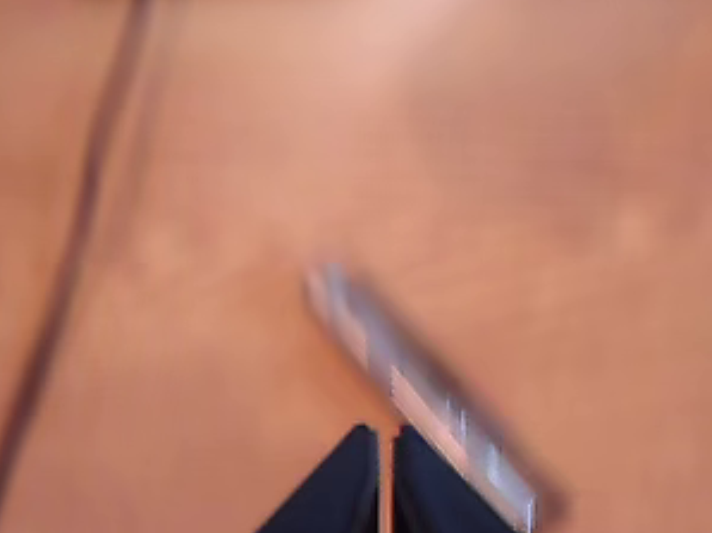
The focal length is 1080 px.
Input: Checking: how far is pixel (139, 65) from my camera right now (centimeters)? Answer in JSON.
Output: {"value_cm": 47.2}
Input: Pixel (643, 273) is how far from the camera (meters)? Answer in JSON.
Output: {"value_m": 0.313}
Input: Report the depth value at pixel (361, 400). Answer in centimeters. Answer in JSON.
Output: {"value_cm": 34.2}
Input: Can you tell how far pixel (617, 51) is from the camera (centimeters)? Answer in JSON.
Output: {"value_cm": 35.1}
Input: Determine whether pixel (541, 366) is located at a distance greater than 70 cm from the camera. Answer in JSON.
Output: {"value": false}
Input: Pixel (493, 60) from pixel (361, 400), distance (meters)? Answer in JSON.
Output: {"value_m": 0.127}
